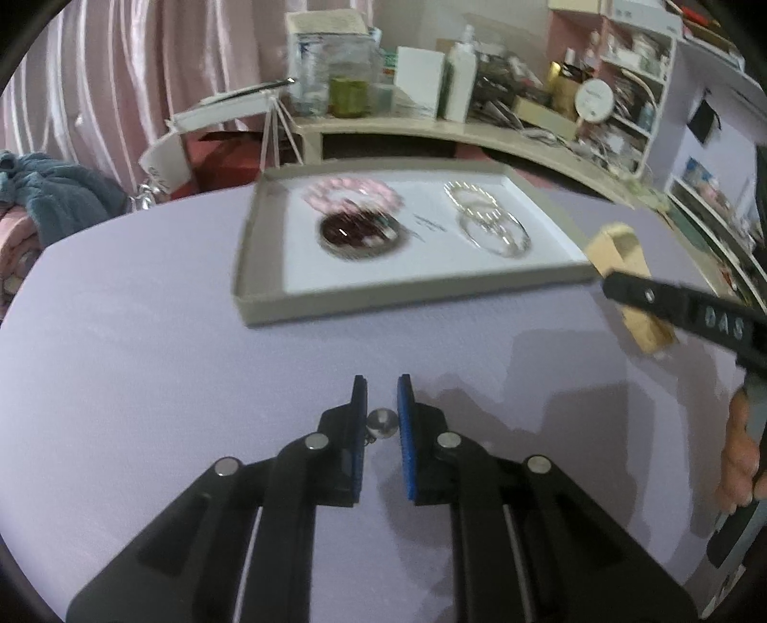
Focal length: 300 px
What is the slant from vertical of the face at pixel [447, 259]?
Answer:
88 deg
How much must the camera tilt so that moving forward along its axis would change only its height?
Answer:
41 deg
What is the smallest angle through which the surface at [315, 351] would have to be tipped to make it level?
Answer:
0 deg
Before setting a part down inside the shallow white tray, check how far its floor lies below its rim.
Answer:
24 millimetres
